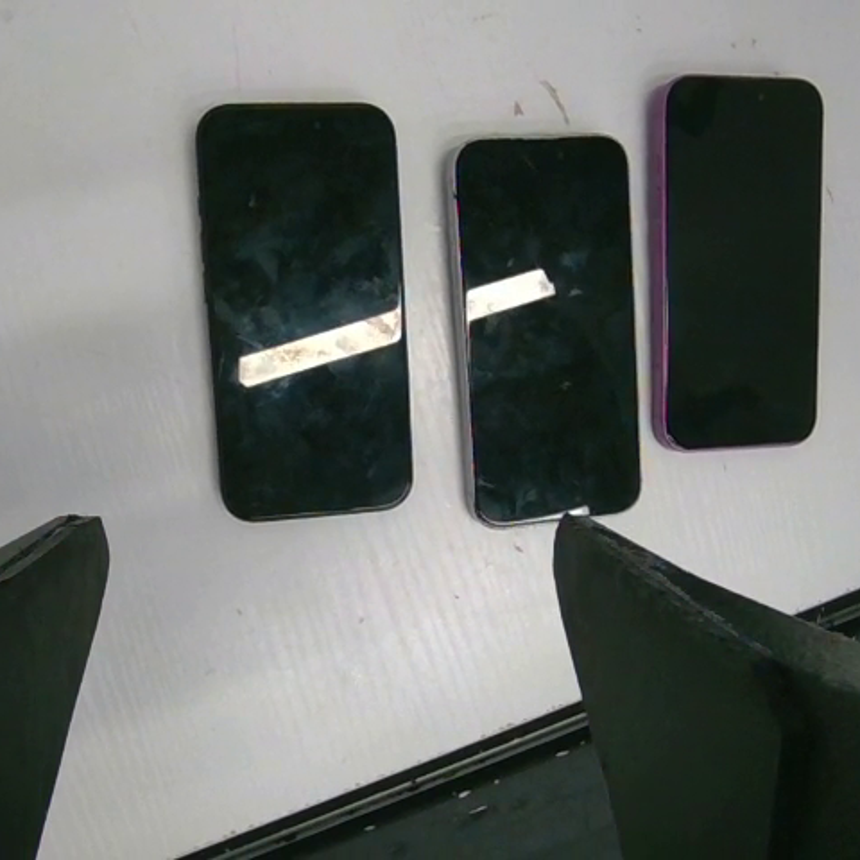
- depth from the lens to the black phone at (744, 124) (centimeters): 30.7
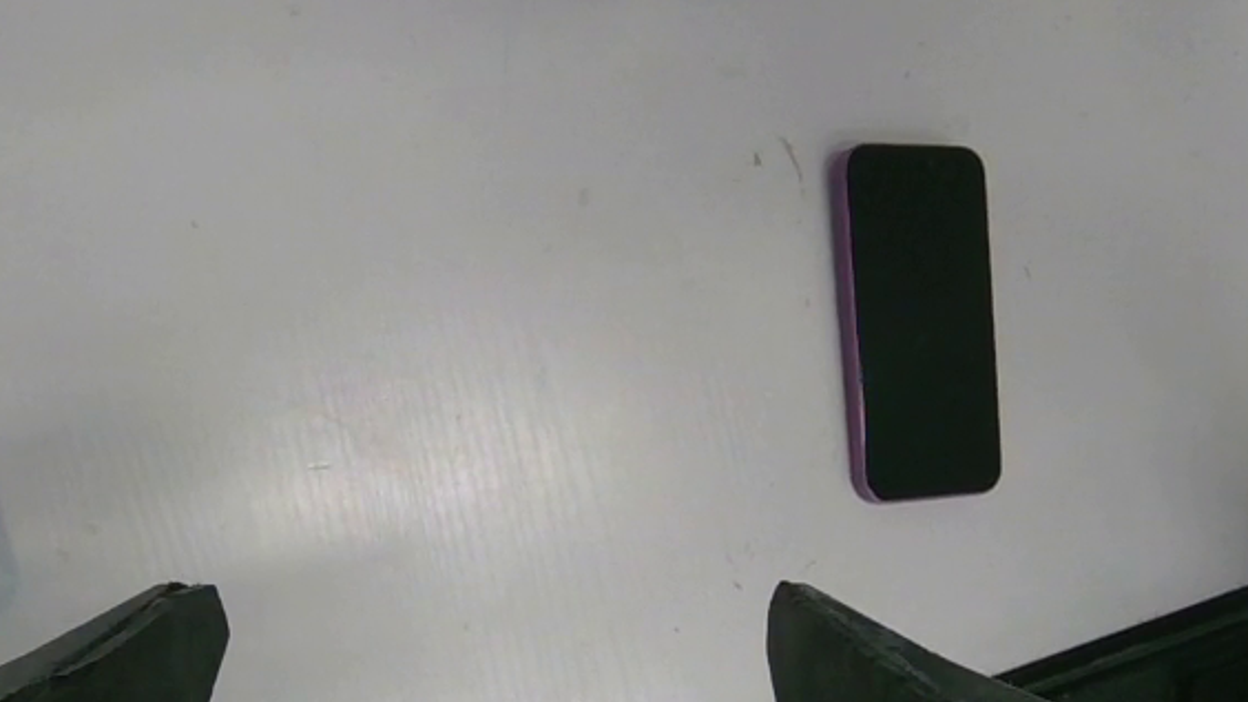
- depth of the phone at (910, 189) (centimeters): 39.6
